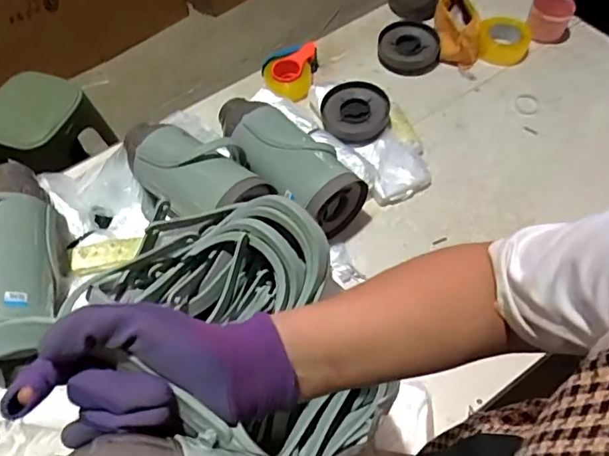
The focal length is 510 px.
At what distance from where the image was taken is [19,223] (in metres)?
0.94

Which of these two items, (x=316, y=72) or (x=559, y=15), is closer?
(x=559, y=15)

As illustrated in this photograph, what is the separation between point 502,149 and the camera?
123.9cm

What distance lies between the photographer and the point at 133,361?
0.980 feet

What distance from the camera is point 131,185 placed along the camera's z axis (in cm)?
115.2

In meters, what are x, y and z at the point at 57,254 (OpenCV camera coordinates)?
(-0.510, 0.056, 1.031)

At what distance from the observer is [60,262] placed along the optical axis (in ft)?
3.38

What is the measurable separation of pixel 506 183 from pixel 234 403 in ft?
3.50

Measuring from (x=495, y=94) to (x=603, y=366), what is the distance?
1.14 metres

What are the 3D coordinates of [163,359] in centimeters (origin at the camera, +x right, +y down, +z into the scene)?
(-8.1, 7.5, 28.9)

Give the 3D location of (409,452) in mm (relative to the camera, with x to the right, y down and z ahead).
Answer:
(181, 388, 895)

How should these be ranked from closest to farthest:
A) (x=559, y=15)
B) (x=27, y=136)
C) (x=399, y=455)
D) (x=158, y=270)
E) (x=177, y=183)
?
(x=158, y=270)
(x=399, y=455)
(x=177, y=183)
(x=559, y=15)
(x=27, y=136)

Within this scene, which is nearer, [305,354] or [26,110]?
[305,354]

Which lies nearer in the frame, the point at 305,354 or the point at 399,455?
the point at 305,354

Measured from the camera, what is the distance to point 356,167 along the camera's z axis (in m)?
1.16

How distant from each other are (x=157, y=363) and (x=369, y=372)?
144mm

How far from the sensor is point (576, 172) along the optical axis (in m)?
1.30

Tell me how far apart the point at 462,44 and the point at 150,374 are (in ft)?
3.99

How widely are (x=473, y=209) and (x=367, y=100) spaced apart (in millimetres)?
358

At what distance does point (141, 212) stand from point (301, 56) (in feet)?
2.00

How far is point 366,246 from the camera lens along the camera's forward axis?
1.13m

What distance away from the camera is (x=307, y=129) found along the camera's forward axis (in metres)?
1.22

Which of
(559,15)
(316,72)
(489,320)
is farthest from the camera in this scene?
(316,72)
